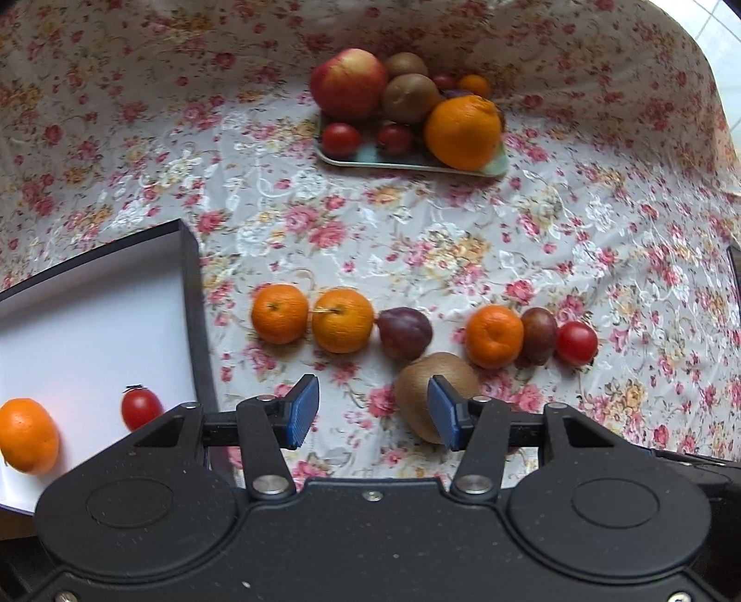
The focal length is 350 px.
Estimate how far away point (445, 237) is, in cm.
27.0
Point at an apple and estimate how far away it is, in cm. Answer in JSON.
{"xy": [347, 83], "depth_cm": 25.0}
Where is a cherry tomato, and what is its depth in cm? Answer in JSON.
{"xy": [140, 407], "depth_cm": 18.4}
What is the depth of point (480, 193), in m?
0.289
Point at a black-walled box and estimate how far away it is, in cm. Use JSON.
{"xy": [191, 296], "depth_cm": 21.0}
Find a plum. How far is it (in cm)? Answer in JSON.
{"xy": [405, 332], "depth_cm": 21.1}
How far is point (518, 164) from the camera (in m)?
0.303
